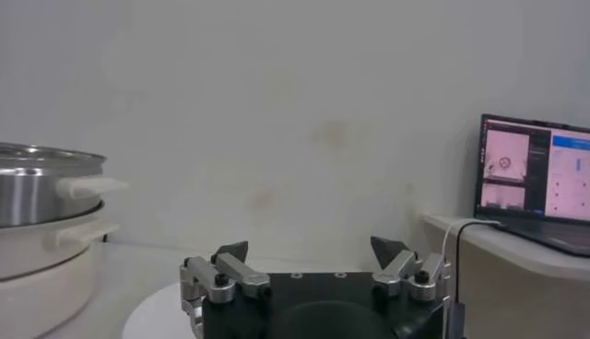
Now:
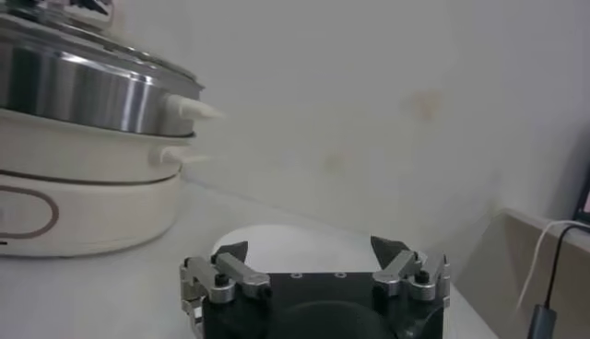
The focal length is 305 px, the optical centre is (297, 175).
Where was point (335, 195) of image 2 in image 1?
[268, 230]
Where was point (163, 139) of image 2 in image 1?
[61, 222]
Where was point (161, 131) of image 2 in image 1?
[61, 214]
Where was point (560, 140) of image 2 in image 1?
[452, 148]
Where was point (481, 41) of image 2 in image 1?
[371, 74]
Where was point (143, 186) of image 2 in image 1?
[48, 271]
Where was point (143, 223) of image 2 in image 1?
[54, 306]
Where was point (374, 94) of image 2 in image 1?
[287, 131]
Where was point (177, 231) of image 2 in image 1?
[100, 303]
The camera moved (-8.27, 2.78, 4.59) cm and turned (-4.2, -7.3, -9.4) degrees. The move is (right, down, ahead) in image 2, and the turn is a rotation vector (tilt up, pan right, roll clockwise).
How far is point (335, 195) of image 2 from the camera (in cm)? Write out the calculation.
In image 1: (268, 230)
Lens distortion: small
With the camera's turn undone = (268, 230) rotated by (4.2, 7.3, 9.4) degrees = (300, 205)
Disparity in x = 300 - 335 = -35 px
Pixels from centre = 300 - 297 = 3 px
Depth = (focal length * move right - pixels from centre * move ahead) / disparity = (305 * (-8.27) - 3 * 4.59) / (-35) = (-2522.35 - 13.77) / (-35) = -2536.12 / (-35) = 72.5 cm
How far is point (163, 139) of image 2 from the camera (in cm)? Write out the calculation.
In image 1: (61, 222)
Lens distortion: small
With the camera's turn undone = (61, 222) rotated by (4.2, 7.3, 9.4) degrees = (116, 164)
Disparity in x = 116 - 163 = -47 px
Pixels from centre = 116 - 297 = -181 px
Depth = (focal length * move right - pixels from centre * move ahead) / disparity = (305 * (-8.27) - (-181) * 4.59) / (-47) = (-2522.35 - (-830.79)) / (-47) = -1691.56 / (-47) = 36.0 cm
